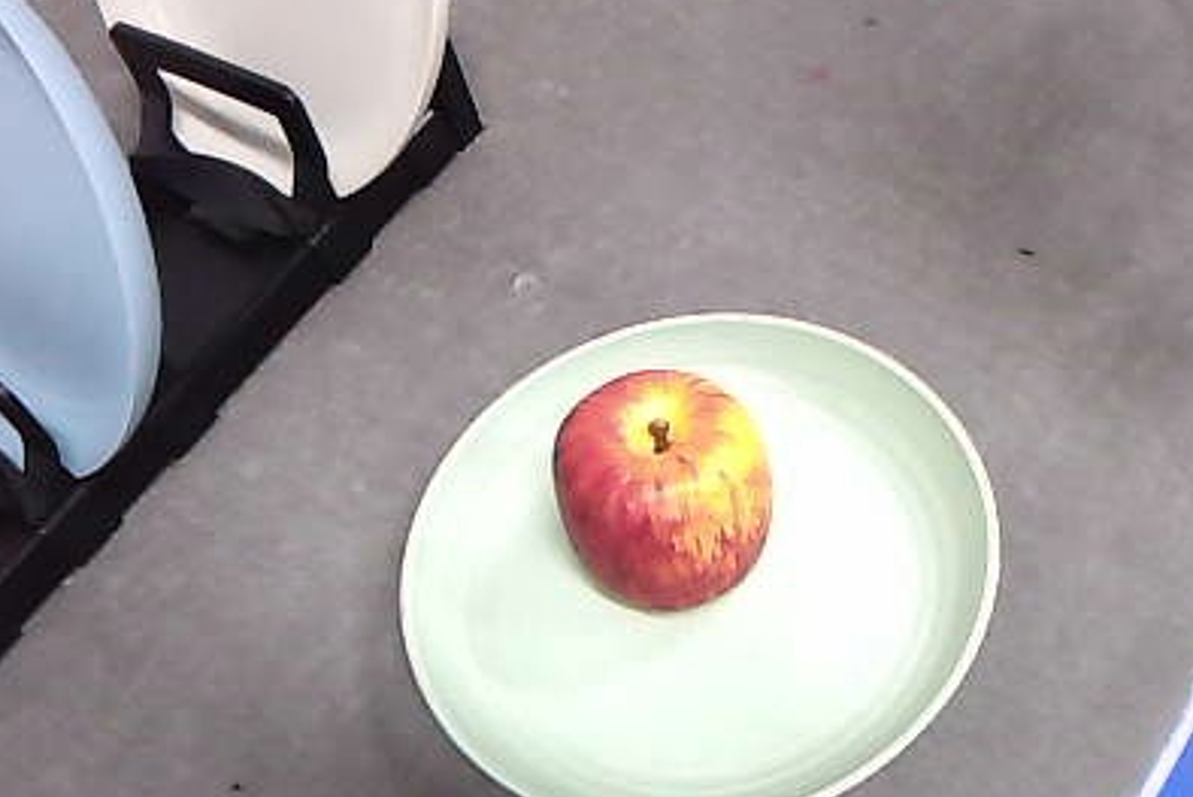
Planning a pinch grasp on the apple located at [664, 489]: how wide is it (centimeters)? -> About 7.1 centimeters, judging by the image.
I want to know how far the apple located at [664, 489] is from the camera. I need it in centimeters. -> Estimated at 42.6 centimeters.
